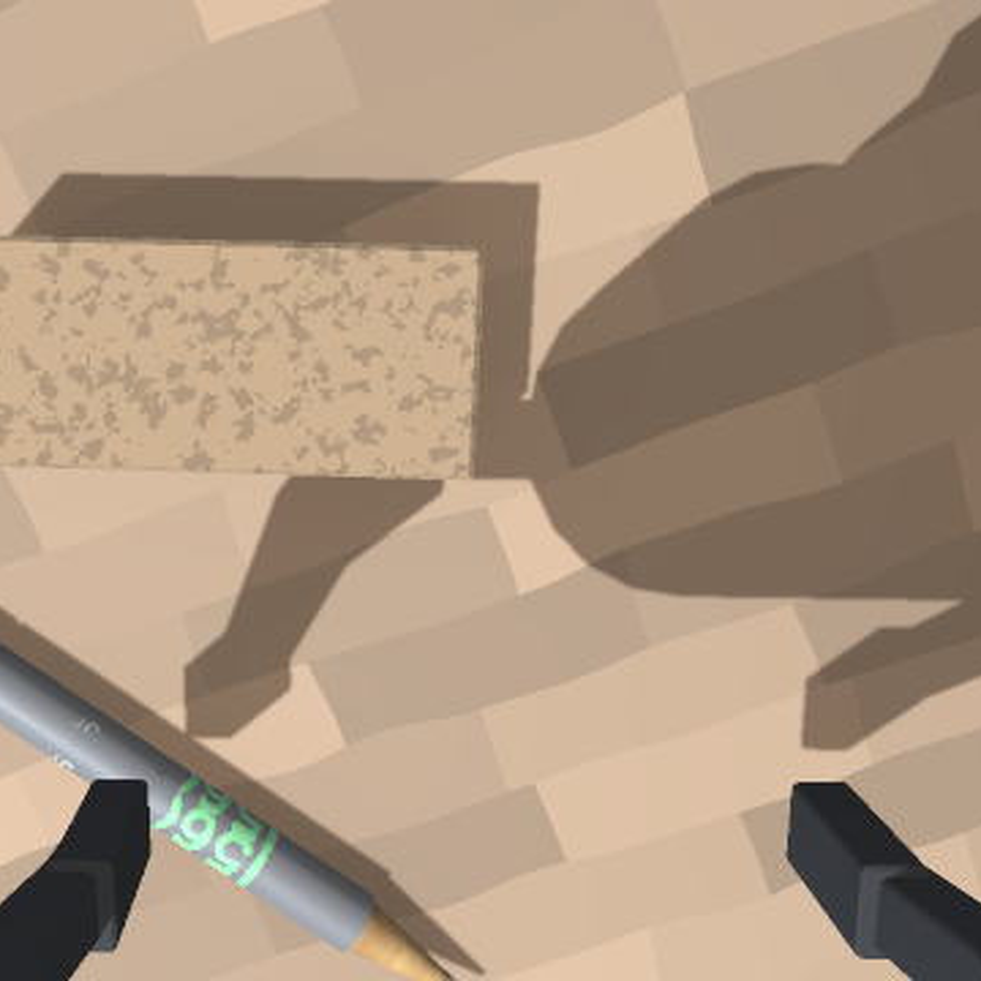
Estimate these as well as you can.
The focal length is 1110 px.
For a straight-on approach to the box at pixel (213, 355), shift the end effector 1.4 inches left and 2.7 inches up.
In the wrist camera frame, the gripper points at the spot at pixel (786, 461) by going up.
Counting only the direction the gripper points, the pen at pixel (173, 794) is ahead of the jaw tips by 0.6 inches.
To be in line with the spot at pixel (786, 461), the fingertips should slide 2.0 inches right.
